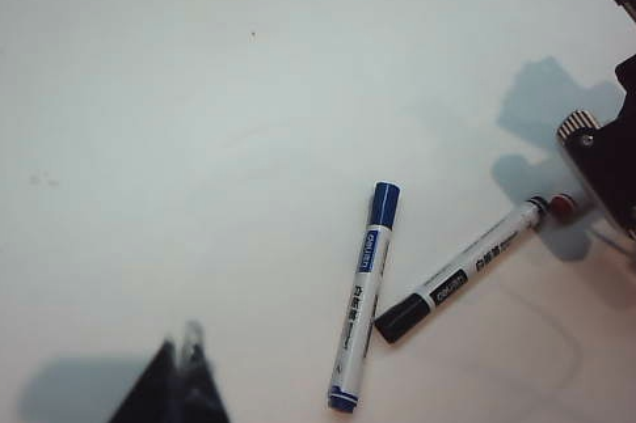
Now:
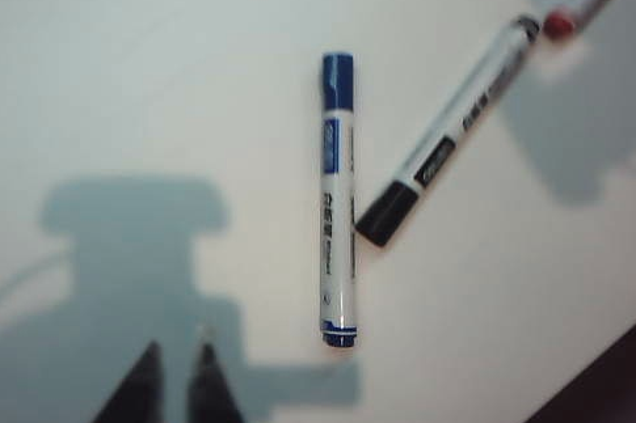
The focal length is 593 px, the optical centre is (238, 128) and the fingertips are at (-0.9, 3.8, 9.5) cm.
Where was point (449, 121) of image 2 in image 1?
[466, 259]
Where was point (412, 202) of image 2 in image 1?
[424, 314]
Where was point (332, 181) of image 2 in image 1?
[364, 278]
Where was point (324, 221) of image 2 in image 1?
[351, 307]
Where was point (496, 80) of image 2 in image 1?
[508, 238]
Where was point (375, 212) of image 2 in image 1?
[393, 313]
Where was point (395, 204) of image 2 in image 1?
[410, 311]
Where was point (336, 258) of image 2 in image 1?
[354, 337]
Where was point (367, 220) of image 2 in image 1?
[386, 317]
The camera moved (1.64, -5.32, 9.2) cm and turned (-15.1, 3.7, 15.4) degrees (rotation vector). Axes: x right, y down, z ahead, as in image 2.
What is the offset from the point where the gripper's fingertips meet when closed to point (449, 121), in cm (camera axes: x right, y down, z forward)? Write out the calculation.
Match in image 1: (466, 259)
Lens distortion: small
Without the rotation = (466, 259) rotated by (15.1, -3.7, -15.4) degrees = (426, 43)
Parallax in y = 43 - 121 = -78 px
Pixels from centre = 43 - 128 = -85 px
Depth = (focal length * move down - pixels from centre * move ahead) / parallax = (593 * (-5.32) - (-85) * 9.2) / (-78) = (-3154.76 - (-782)) / (-78) = -2372.76 / (-78) = 30.4 cm
Right of the camera = (x - centre x) * depth / focal length = (449 - 238) * 30.4 / 593 = 10.8 cm
Down from the camera = (y - centre y) * depth / focal length = (121 - 128) * 30.4 / 593 = -0.4 cm
From the fingertips = (right, down, depth) - fingertips = (10.8, -0.4, 30.4) - (-0.9, 3.8, 9.5) = (11.7, -4.2, 20.9) cm
Is that point where the fingertips would close? no
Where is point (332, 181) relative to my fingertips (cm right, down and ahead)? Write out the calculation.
Match in image 1: (364, 278)
Lens distortion: small
Without the rotation = (364, 278) rotated by (15.1, -3.7, -15.4) degrees = (336, 87)
Parallax in y = 87 - 181 = -94 px
Pixels from centre = 87 - 128 = -41 px
Depth = (focal length * move down - pixels from centre * move ahead) / parallax = (593 * (-5.32) - (-41) * 9.2) / (-94) = (-3154.76 - (-377.2)) / (-94) = -2777.56 / (-94) = 29.5 cm
Right of the camera = (x - centre x) * depth / focal length = (332 - 238) * 29.5 / 593 = 4.7 cm
Down from the camera = (y - centre y) * depth / focal length = (181 - 128) * 29.5 / 593 = 2.6 cm
From the fingertips = (right, down, depth) - fingertips = (4.7, 2.6, 29.5) - (-0.9, 3.8, 9.5) = (5.6, -1.2, 20.0) cm
Is that point where the fingertips would close? no
